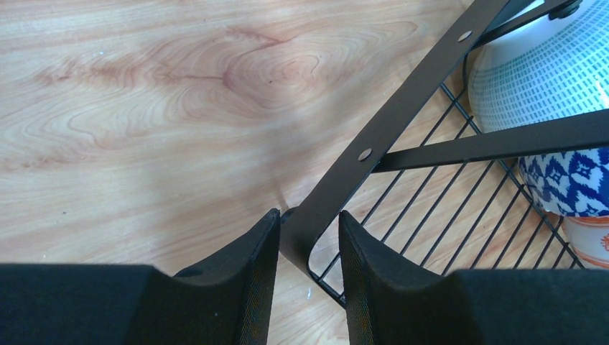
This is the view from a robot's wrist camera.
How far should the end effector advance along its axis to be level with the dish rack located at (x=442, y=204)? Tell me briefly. Roughly 2.2 in.
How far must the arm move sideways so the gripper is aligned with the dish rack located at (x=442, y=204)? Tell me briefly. About 4.0 in right, I think.
